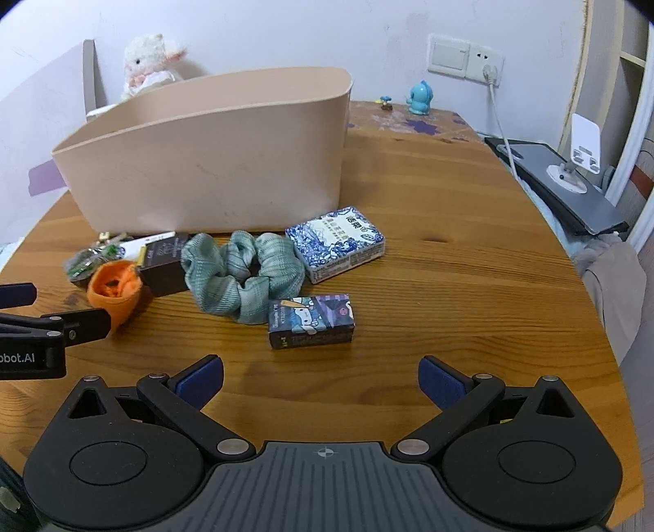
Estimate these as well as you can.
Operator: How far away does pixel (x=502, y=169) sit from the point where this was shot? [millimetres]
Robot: 367 mm.
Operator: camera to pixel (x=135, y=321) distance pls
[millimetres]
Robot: 204 mm.
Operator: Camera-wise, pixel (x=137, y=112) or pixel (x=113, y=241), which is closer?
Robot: Pixel (x=113, y=241).
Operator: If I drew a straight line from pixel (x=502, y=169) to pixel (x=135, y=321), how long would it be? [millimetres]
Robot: 482 mm.
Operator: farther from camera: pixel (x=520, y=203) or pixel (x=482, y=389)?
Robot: Pixel (x=520, y=203).
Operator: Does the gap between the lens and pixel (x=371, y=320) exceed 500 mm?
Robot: No.
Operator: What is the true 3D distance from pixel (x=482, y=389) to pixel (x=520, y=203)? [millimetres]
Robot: 326 mm.
